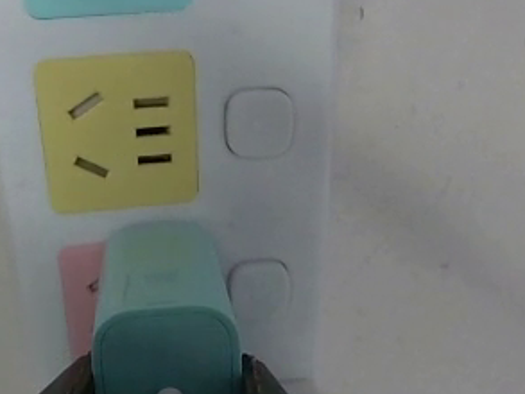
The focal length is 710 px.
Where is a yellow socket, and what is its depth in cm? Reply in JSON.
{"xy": [119, 131], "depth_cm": 14.9}
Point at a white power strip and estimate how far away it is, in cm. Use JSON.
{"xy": [316, 24], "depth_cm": 14.7}
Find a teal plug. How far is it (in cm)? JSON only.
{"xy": [167, 346], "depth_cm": 12.8}
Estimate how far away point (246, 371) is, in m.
0.14
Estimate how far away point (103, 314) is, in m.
0.13
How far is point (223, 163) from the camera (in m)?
0.15
